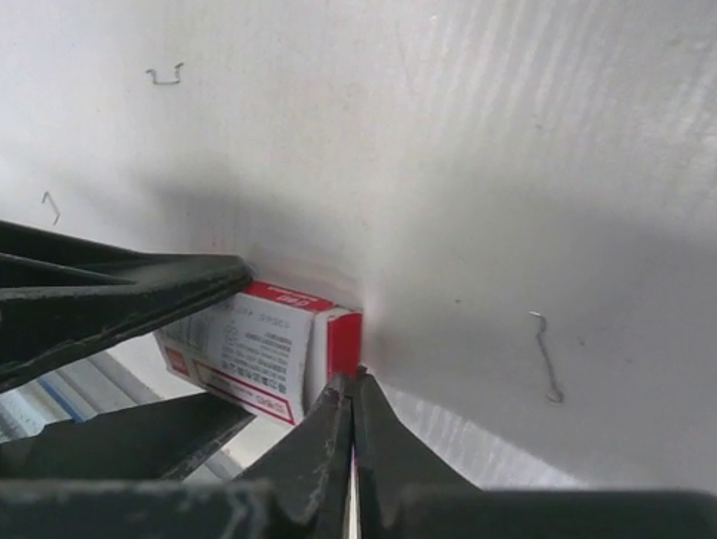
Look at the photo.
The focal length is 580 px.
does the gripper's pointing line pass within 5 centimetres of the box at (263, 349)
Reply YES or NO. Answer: YES
